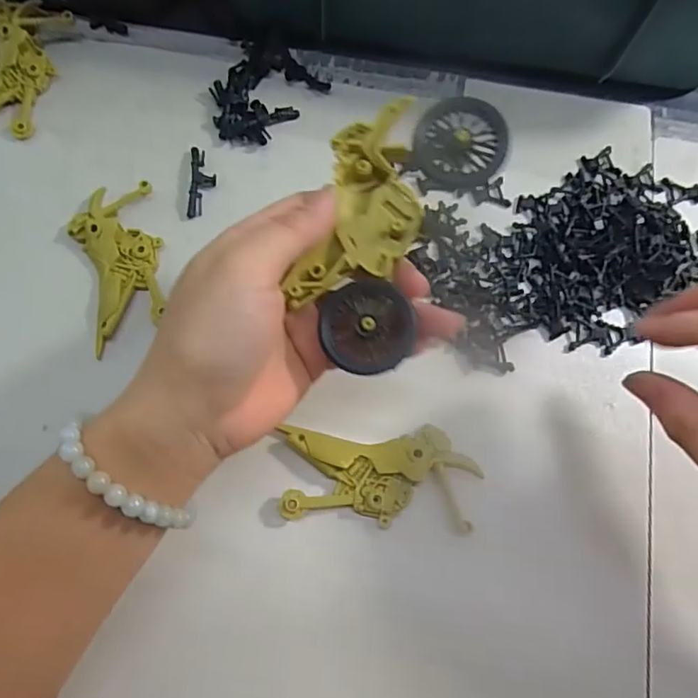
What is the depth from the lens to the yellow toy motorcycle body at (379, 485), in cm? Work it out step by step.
Edges: (279, 514), (471, 523)
Real size parallel to the image plane: about 9.6 cm
Apparent size = sqrt((471 - 279)^2 + (523 - 514)^2) = 192 px
Focal length: about 530 px
Distance = focal length * real size / apparent size = 530 * 9.6 / 192 = 26.5 cm
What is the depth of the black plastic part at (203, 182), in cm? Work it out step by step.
Edges: (196, 146), (192, 219)
Real size parallel to the image plane: about 4.5 cm
Apparent size = sqrt((196 - 192)^2 + (219 - 146)^2) = 73 px
Distance = focal length * real size / apparent size = 530 * 4.5 / 73 = 32.7 cm
